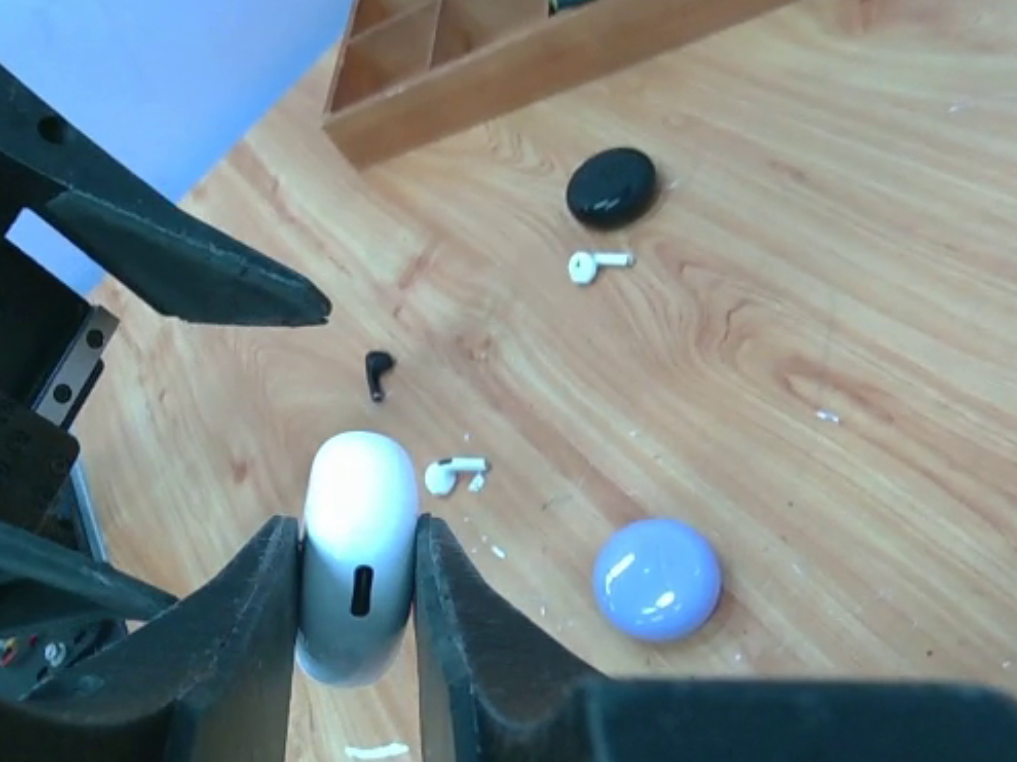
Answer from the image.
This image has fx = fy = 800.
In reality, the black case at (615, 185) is 5 centimetres wide.
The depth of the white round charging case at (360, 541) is 13 centimetres.
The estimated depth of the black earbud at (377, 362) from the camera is 48 centimetres.
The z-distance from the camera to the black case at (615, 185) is 42 centimetres.
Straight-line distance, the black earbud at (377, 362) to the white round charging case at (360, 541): 35 centimetres.
